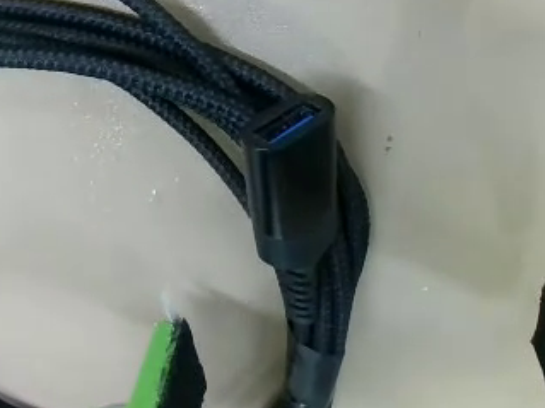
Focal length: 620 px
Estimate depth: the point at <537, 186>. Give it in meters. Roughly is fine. about 0.14 m
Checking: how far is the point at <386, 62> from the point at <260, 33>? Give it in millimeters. about 27 mm
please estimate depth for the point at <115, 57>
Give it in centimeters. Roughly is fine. about 12 cm
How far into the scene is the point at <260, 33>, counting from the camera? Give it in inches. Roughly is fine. about 5 in
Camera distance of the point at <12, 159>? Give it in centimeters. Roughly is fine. about 15 cm
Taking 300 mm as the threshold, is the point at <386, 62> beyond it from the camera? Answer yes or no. no
